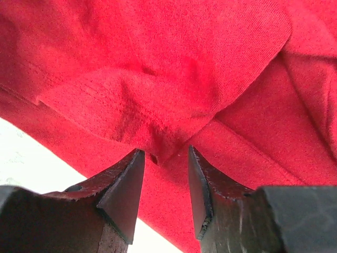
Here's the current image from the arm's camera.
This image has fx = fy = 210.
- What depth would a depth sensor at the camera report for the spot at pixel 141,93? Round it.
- 5 inches
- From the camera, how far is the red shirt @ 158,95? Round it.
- 5 inches
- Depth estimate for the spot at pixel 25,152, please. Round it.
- 8 inches
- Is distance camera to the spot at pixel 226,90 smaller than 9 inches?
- yes
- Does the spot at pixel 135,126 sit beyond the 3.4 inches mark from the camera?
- yes
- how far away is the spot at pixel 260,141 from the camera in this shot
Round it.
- 5 inches
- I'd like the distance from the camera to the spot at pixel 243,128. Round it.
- 5 inches
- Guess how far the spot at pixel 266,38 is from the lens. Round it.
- 4 inches
